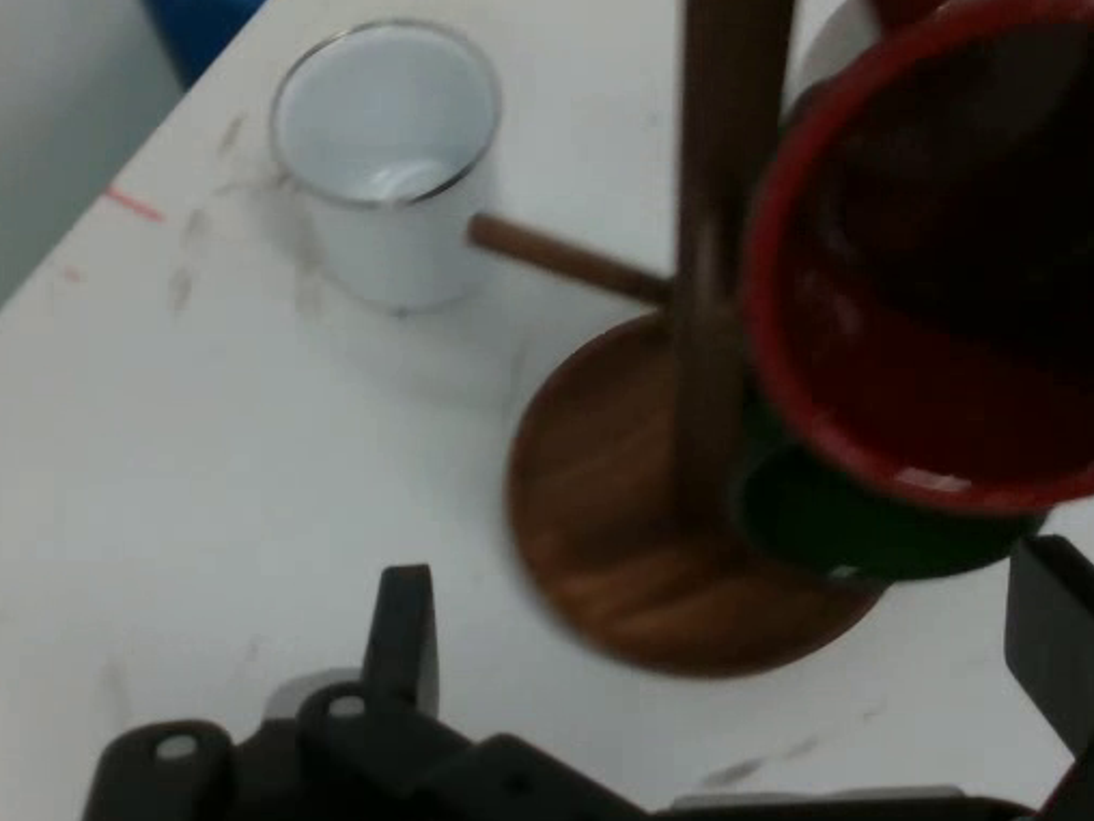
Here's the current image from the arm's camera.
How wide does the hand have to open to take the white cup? 7.7 cm
